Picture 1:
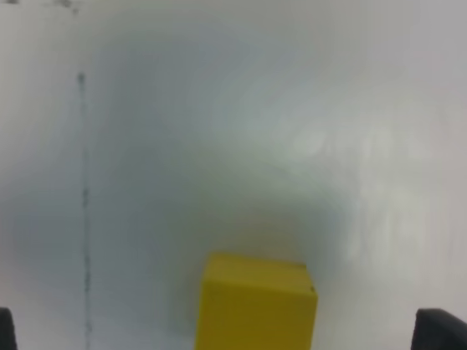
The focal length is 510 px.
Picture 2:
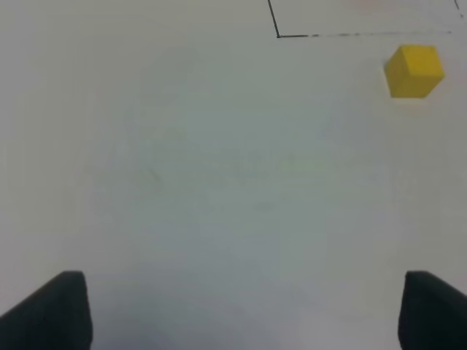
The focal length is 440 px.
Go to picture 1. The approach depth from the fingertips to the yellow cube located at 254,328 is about 53 mm.
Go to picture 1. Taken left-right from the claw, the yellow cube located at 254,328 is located 16 mm right.
